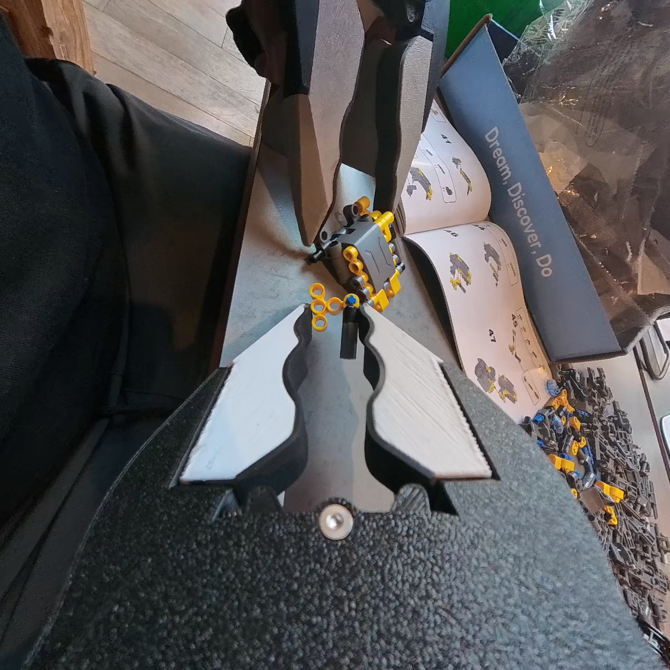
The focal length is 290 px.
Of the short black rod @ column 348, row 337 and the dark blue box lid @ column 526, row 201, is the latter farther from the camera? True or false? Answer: True
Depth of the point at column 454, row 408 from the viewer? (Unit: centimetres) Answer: Approximately 7.9 centimetres
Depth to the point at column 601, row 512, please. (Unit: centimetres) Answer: Approximately 25.2 centimetres
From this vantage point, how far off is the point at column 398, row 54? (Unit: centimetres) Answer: Approximately 14.2 centimetres
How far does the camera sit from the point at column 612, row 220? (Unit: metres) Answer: Approximately 0.257 metres
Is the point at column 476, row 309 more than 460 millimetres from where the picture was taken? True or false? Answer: False
